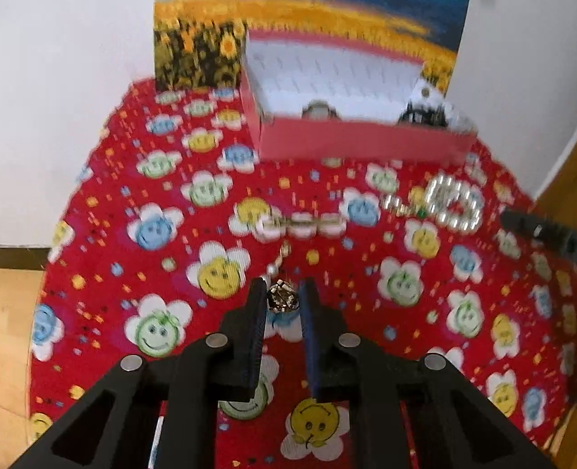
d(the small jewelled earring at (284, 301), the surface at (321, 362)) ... 7.3 centimetres
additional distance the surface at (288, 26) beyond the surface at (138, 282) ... 14.3 centimetres
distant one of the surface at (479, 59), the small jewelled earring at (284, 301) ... the surface at (479, 59)
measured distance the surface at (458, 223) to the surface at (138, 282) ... 26.8 centimetres
